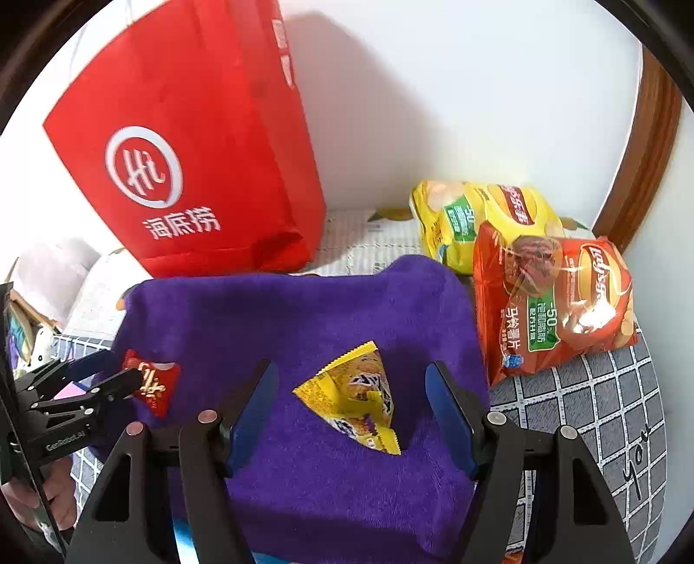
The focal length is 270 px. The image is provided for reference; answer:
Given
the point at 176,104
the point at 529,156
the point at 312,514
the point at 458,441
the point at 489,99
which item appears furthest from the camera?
the point at 529,156

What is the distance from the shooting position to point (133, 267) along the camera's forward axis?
32.1 cm

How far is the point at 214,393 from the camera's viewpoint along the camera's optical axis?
0.196m

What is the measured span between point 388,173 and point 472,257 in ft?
0.493

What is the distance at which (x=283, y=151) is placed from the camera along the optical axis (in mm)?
172

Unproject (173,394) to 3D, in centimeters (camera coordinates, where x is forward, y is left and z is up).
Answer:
(19.6, 16.8, -9.3)

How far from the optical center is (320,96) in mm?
214

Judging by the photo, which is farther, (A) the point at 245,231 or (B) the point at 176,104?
(A) the point at 245,231

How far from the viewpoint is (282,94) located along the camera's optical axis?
0.158m

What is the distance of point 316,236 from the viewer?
269mm

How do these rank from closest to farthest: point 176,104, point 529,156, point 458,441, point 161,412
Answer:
point 458,441, point 176,104, point 161,412, point 529,156

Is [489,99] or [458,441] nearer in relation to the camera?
[458,441]

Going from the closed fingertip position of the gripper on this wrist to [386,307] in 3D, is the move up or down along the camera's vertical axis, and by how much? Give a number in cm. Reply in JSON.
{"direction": "up", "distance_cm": 2.7}

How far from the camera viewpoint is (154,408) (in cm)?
17.7

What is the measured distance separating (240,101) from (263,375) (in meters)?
0.151

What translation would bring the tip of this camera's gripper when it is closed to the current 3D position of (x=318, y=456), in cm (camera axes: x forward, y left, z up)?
(3.5, 2.6, -7.8)

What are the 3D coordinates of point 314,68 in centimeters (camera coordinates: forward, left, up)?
(18.8, 3.7, 22.1)

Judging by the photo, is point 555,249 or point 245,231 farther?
point 245,231

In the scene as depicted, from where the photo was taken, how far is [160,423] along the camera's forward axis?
0.588 ft

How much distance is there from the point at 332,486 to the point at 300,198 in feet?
0.752

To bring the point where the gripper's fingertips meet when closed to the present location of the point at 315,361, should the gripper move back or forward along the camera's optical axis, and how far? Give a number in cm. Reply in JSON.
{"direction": "forward", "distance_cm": 7.6}

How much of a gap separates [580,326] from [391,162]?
25.8 cm

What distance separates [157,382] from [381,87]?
35.7 centimetres

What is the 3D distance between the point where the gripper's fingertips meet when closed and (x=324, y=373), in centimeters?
4.5

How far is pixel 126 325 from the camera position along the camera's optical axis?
214 millimetres

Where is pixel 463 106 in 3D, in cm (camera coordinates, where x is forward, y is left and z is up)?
(21.4, -11.9, 20.2)
